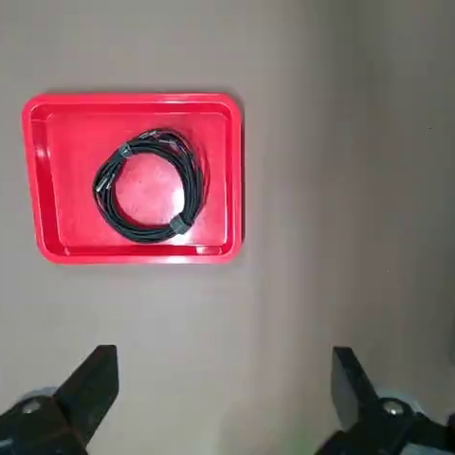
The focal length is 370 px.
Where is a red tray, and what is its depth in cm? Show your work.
Location: (57, 242)
Opposite edges: (28, 179), (243, 176)
Size in the image = sqrt((243 - 28)^2 + (179 - 176)^2) = 215 px
Physical size: about 33.6 cm
Depth = focal length * physical size / size in the image = 370 * 33.6 / 215 = 57.8 cm
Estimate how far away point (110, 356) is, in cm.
13.4
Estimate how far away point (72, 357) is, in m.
0.660
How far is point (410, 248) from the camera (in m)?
0.629
